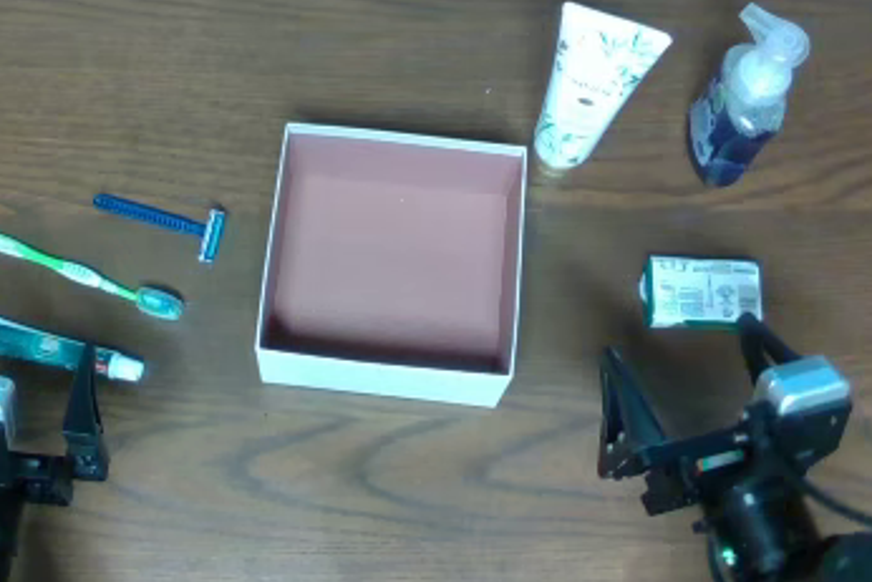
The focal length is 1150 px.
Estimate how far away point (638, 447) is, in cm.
65.4
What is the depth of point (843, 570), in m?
0.565
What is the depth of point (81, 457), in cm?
71.4
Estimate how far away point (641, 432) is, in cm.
65.8
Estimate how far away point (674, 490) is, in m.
0.662
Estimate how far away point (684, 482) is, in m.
0.650
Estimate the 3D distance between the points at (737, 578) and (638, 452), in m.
0.093
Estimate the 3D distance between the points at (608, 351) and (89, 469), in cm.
33.3
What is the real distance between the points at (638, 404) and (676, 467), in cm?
4.2
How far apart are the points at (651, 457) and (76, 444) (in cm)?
34.1
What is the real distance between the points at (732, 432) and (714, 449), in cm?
1.7
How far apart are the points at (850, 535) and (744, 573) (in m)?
0.093
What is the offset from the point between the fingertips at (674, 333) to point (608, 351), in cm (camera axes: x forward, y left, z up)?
-1.8, 4.6, -1.0
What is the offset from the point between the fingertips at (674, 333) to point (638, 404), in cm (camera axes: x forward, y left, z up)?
-5.2, 3.7, -3.9
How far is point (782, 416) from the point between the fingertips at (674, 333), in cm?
8.4
